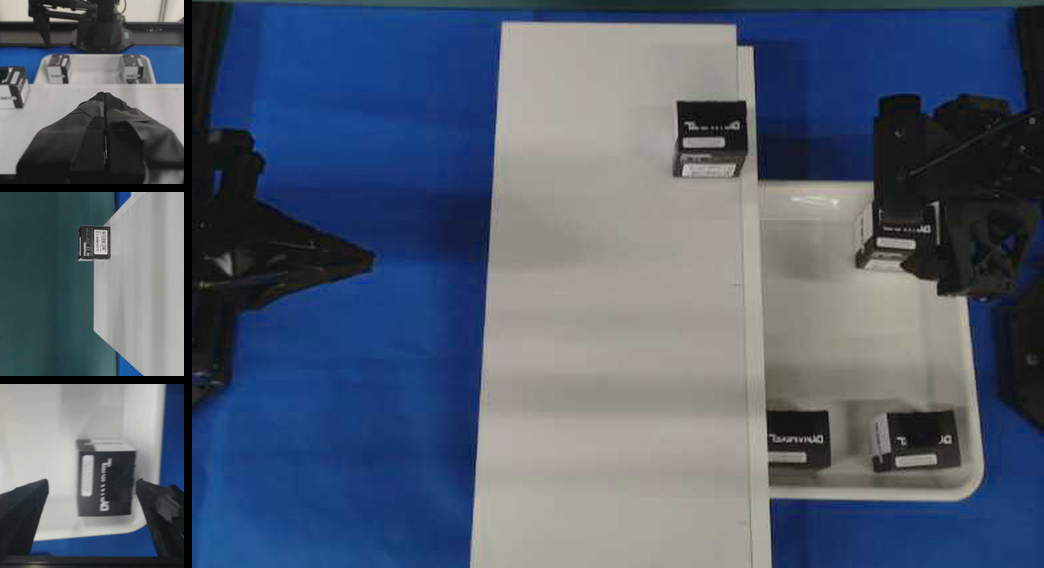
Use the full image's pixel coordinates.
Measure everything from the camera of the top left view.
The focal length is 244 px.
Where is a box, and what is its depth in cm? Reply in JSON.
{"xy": [9, 87], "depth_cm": 40.4}
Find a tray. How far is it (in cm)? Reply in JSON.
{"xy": [94, 65], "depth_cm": 66.4}
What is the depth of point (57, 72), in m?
0.590
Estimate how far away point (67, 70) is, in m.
0.604
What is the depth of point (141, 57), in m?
0.663
